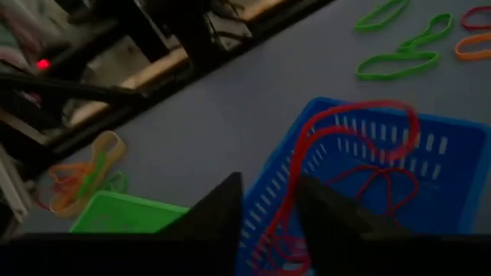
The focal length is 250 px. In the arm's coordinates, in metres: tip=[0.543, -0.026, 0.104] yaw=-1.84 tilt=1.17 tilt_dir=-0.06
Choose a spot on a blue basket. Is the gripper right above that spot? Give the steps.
Blue basket: pixel (447, 161)
Spot straight below the gripper: (326, 255)
Error right in the image ≈ 0.092 m
Error up in the image ≈ 0.038 m
Image right, in the arm's axes = (cos(yaw), sin(yaw)) = (cos(-1.84), sin(-1.84)) = (-0.266, -0.964)
Image up, in the arm's axes = (-sin(yaw), cos(yaw)) = (0.964, -0.266)
Move = error right × image right + error up × image up = 0.092 × (-0.266, -0.964) + 0.038 × (0.964, -0.266) = (0.012, -0.099) m
New position = tip + move = (0.543, -0.026) + (0.012, -0.099) = (0.555, -0.125) m
Length of the move = √(0.012² + (-0.099)²) = 0.100 m
Lined up (within 0.02 m)? 0.100 ≥ 0.02, so no
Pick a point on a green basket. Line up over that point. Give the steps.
Green basket: pixel (118, 213)
Spot straight below the gripper: (326, 255)
Error right in the image ≈ -0.188 m
Error up in the image ≈ 0.054 m
Image right, in the arm's axes = (cos(yaw), sin(yaw)) = (cos(-1.84), sin(-1.84)) = (-0.266, -0.964)
Image up, in the arm's axes = (-sin(yaw), cos(yaw)) = (0.964, -0.266)
Move = error right × image right + error up × image up = -0.188 × (-0.266, -0.964) + 0.054 × (0.964, -0.266) = (0.102, 0.167) m
New position = tip + move = (0.543, -0.026) + (0.102, 0.167) = (0.645, 0.141) m
Length of the move = √(0.102² + 0.167²) = 0.196 m
Lined up before moving (within 0.02 m)? 0.196 ≥ 0.02, so no
